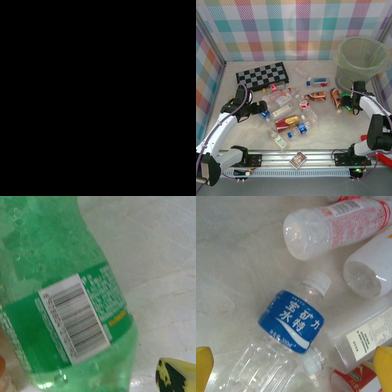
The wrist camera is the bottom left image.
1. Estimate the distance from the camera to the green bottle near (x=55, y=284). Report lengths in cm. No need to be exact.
8
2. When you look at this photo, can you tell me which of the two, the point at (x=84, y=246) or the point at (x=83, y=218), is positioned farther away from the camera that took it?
point at (x=83, y=218)
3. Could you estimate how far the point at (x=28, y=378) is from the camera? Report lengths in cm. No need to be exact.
9
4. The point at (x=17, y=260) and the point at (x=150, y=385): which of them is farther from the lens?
point at (x=150, y=385)
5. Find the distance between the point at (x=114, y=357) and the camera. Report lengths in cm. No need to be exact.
9
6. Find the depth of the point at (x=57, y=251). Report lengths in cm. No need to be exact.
8
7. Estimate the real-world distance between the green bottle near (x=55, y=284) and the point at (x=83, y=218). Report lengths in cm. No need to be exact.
7
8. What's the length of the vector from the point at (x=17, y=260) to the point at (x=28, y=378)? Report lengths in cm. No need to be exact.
5
